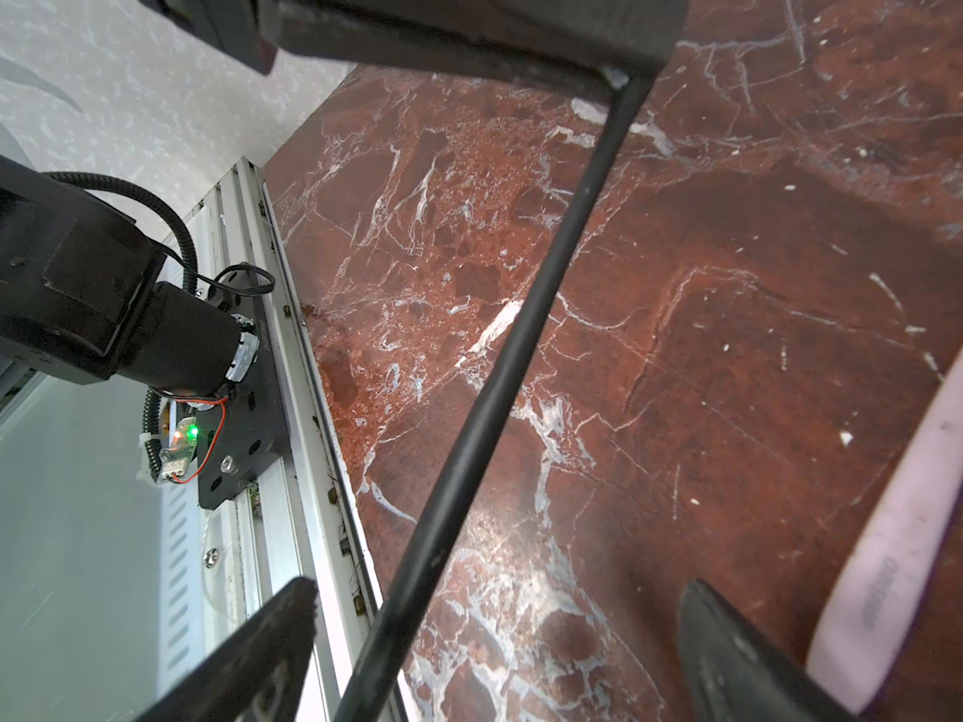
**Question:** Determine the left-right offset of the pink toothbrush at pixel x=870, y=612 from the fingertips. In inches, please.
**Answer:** 3.9 in to the right

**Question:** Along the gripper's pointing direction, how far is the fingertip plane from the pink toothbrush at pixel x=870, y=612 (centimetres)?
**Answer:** about 0.6 cm

